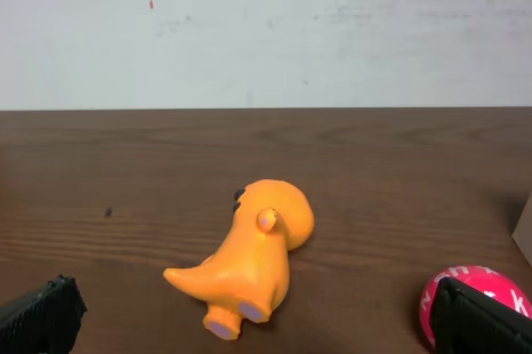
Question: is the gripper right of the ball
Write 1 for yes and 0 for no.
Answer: 0

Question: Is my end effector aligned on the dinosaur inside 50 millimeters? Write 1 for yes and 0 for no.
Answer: 0

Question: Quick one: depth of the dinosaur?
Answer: 253 millimeters

